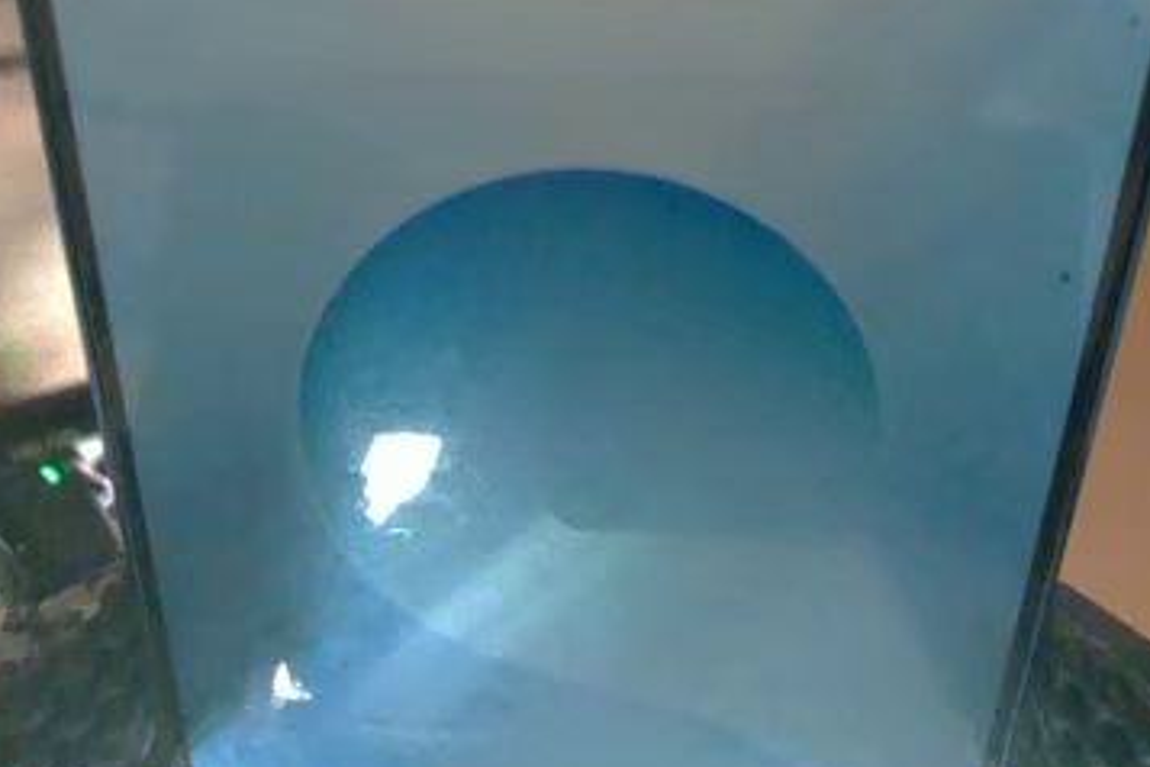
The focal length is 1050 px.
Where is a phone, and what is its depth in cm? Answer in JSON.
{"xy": [610, 37], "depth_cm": 6.7}
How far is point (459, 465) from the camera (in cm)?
7.9
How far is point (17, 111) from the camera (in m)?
0.30
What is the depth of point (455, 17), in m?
0.07
